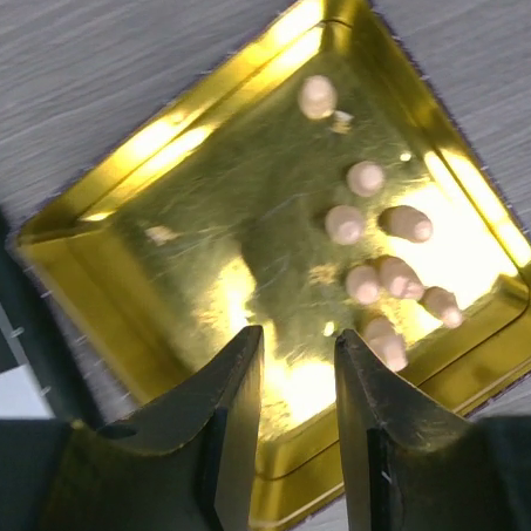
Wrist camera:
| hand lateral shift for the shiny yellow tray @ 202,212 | 47 mm to the left |
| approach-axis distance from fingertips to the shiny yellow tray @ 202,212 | 99 mm |
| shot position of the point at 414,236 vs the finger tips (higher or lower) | higher |
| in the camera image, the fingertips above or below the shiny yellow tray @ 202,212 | below |
